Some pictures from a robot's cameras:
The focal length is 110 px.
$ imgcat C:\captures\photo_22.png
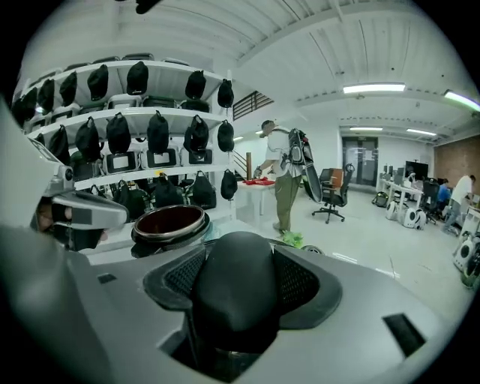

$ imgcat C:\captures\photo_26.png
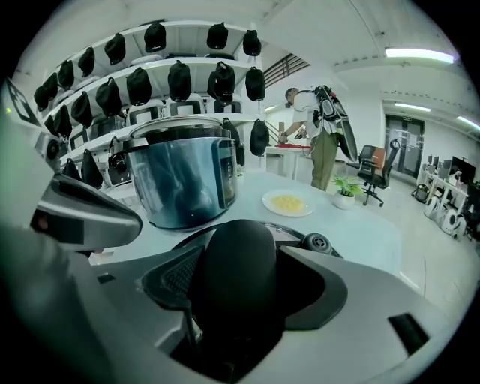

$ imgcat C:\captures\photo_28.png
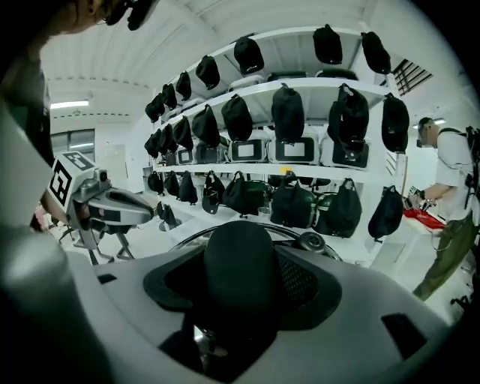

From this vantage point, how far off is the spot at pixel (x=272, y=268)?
8.5 cm or so.

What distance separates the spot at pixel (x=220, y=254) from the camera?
Looks like 9.3 cm.

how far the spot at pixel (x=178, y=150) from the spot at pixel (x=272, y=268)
Straight line: 129.2 cm.

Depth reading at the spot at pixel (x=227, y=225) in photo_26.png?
Roughly 11.7 cm from the viewpoint.

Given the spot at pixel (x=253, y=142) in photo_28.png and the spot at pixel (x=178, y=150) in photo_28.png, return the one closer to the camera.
The spot at pixel (x=253, y=142) in photo_28.png, by the look of it.

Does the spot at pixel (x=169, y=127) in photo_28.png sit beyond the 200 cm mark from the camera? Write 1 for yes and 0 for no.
0

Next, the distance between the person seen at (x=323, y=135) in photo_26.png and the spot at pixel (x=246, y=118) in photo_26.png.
Straight line: 77.1 cm.

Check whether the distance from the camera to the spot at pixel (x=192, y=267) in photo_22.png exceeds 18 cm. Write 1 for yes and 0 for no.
0

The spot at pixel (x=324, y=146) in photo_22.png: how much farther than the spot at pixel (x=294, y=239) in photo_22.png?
Estimated 259.9 cm.

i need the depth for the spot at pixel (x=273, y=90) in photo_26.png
Around 348.7 cm.

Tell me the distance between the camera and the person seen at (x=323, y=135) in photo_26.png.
Approximately 87.7 cm.

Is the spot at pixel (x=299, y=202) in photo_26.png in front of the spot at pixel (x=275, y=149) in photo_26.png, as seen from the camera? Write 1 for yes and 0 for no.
1

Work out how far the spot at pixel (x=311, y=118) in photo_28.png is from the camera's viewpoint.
About 79.2 cm from the camera.

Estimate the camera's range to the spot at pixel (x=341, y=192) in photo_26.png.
Somewhere near 24.6 cm.

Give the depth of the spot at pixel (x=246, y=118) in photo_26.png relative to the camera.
Roughly 72.0 cm.

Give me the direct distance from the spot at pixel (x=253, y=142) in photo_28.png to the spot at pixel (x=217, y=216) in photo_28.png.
It comes to 60.2 cm.

